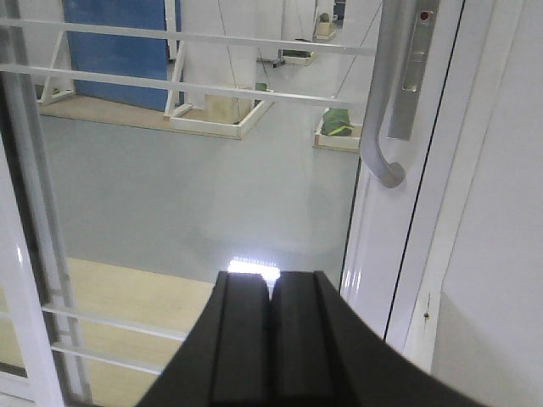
- point column 392, row 165 to the blue board at column 114, row 47 straight line: 41.7 centimetres
- point column 501, row 158 distance to camera: 54.0 centimetres
